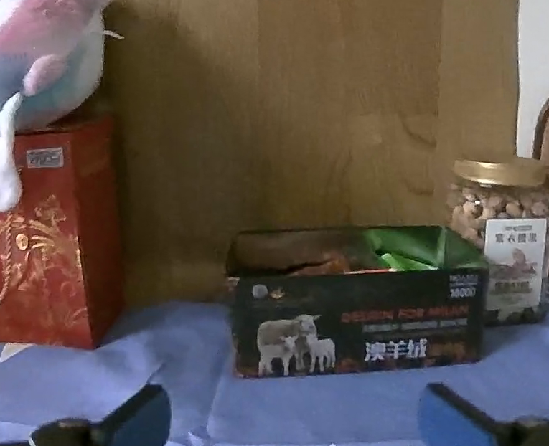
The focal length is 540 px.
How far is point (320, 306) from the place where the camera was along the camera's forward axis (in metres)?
0.385

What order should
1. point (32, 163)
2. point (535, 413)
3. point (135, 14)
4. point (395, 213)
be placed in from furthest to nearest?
point (395, 213) → point (135, 14) → point (32, 163) → point (535, 413)

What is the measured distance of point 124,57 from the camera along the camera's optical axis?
50.0 centimetres

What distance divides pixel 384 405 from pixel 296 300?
0.323ft

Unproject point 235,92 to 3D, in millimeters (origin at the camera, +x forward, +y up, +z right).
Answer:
(507, 127, -38)

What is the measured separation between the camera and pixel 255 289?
1.250 ft

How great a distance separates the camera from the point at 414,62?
49.1 centimetres

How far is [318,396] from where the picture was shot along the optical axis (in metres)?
0.370

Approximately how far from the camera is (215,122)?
0.518 m

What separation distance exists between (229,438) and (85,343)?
0.191 metres

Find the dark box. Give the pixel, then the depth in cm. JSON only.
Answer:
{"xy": [360, 312], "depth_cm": 38.6}

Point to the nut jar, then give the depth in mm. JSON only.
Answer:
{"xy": [504, 236], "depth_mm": 440}

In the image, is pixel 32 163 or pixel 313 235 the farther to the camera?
pixel 313 235

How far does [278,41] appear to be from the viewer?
0.490 metres

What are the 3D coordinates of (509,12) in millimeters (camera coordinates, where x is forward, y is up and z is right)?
(474, 218, 233)

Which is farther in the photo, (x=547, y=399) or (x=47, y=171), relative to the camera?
(x=47, y=171)

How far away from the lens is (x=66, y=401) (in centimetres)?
35.9

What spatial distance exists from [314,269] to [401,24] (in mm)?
249

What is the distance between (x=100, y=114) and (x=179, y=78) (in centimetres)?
8.4
